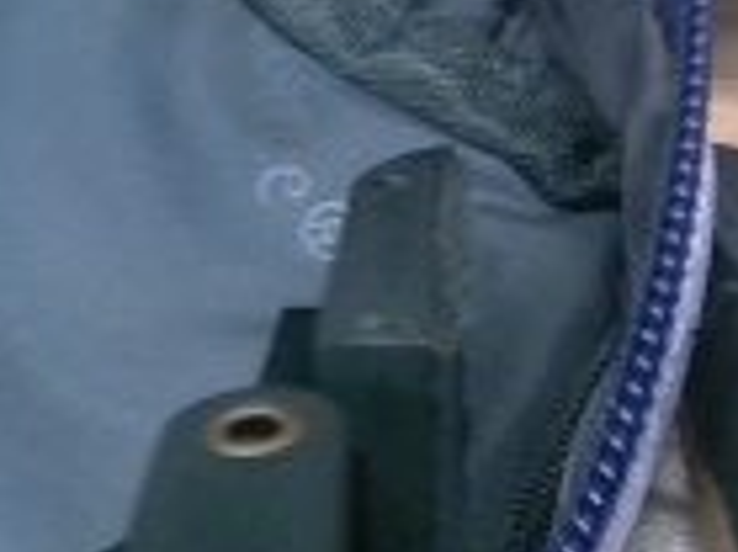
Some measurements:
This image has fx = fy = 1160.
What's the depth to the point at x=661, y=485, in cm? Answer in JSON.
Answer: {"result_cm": 9.2}
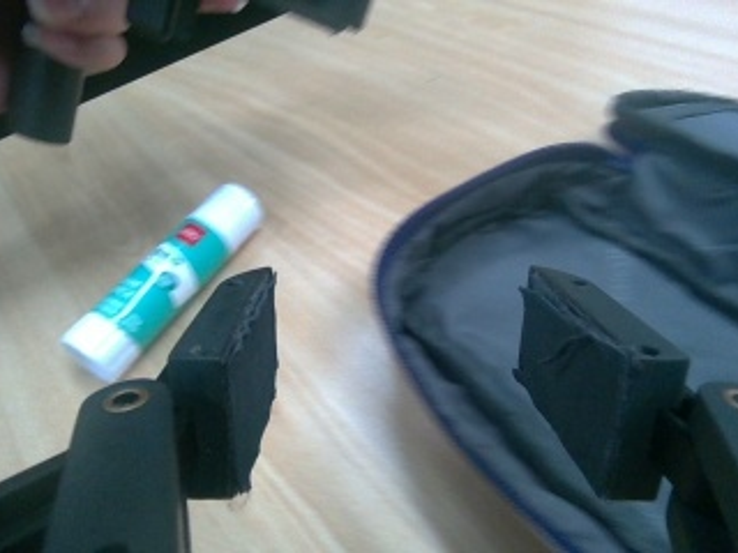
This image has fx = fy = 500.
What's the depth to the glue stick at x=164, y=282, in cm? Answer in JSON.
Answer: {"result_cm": 19.7}
